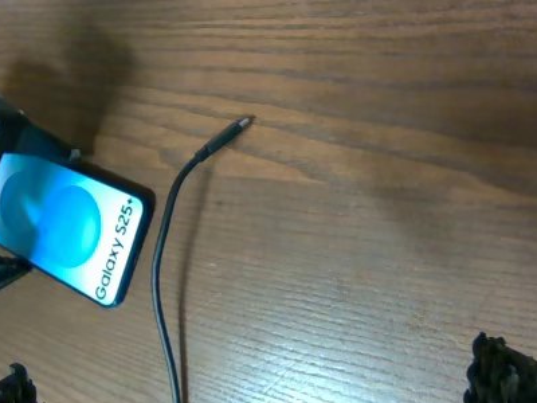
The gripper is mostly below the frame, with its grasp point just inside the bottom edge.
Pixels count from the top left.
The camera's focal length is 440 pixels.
<question>gripper pushed 20 inches where it points... still short of the phone? Answer yes or no.</question>
<answer>No.</answer>
